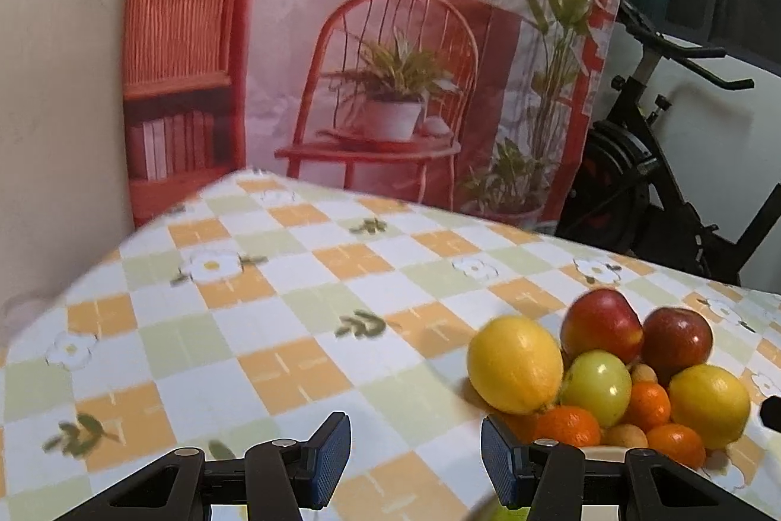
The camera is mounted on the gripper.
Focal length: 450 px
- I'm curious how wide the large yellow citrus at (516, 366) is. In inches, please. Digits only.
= 2.1
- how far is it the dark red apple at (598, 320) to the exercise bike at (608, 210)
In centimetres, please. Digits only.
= 122.3
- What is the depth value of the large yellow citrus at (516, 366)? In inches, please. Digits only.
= 9.3
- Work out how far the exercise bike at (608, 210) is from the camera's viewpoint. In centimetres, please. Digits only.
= 132.5
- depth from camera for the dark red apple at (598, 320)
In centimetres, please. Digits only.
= 27.4
